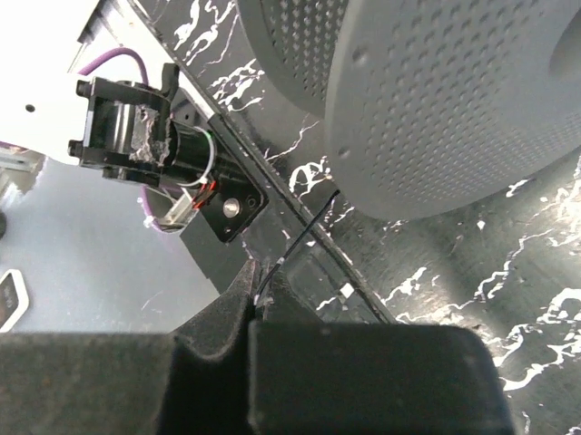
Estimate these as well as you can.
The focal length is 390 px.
I'm trying to tell which is farther from the camera, the spot at (351, 126) or the spot at (397, 237). Answer in a sentence.
Answer: Depth comparison of the spot at (351, 126) and the spot at (397, 237): the farther is the spot at (397, 237).
Distance of the spot at (139, 49) from camera < 81cm?
Answer: yes
Which has the larger depth value, the spot at (309, 272) or the spot at (431, 238)? Answer in a sentence.
Answer: Depth comparison of the spot at (309, 272) and the spot at (431, 238): the farther is the spot at (309, 272).
Now determine: the spot at (190, 137) or the spot at (573, 333), which is farther from the camera? Answer in a sentence.
Answer: Out of the spot at (190, 137) and the spot at (573, 333), the one further from the camera is the spot at (190, 137).
how far is it the spot at (351, 126) to the spot at (309, 272)
Answer in cm. A rough figure will do. Answer in a sentence.
Answer: The Euclidean distance from the spot at (351, 126) to the spot at (309, 272) measures 28cm.
